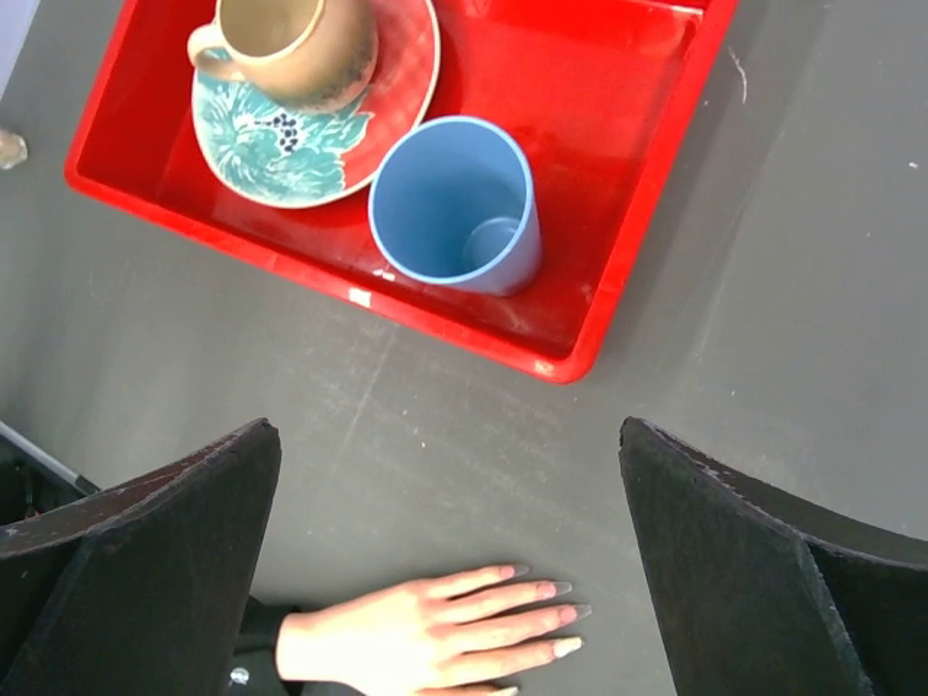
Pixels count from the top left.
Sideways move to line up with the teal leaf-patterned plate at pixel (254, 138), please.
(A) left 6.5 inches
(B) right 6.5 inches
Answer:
A
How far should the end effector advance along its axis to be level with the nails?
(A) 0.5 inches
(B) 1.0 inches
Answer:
B
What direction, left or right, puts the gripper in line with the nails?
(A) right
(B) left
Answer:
A
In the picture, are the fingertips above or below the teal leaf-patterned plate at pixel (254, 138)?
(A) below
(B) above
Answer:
A
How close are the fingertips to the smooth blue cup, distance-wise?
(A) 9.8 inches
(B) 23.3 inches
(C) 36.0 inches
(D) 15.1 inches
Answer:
A
